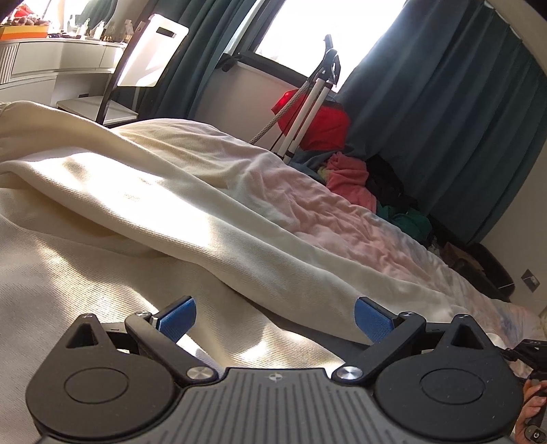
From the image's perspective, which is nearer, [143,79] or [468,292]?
[468,292]

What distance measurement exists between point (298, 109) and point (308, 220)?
0.881 meters

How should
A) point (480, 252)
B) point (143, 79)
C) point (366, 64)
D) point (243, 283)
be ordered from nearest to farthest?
1. point (243, 283)
2. point (143, 79)
3. point (366, 64)
4. point (480, 252)

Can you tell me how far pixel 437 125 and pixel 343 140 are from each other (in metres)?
0.726

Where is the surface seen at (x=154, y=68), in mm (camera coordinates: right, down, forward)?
(-578, -812, 939)

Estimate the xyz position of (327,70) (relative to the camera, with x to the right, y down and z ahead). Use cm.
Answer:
(21.6, -67.1, 86.1)

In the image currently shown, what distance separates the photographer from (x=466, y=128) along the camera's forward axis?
47.62 inches

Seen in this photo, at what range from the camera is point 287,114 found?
1158mm

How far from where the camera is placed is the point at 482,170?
1.303 m

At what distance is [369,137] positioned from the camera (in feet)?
4.551

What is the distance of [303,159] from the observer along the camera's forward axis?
139.4 cm

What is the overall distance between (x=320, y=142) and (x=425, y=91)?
32.07 inches

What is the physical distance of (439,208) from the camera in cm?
150.3

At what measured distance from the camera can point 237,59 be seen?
1347 millimetres

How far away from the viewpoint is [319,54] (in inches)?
52.06

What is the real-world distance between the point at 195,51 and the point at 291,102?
83.6 cm

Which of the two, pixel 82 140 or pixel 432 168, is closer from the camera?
pixel 82 140

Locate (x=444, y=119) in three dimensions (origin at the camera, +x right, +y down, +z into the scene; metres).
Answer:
(1.089, -0.754, 1.239)

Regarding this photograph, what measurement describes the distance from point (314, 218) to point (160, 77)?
3.929 feet

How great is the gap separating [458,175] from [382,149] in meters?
0.591

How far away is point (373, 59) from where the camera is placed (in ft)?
3.801

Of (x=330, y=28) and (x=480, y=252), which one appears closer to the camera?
(x=330, y=28)

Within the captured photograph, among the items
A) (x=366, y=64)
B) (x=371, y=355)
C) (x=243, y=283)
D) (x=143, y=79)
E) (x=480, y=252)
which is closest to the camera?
(x=371, y=355)
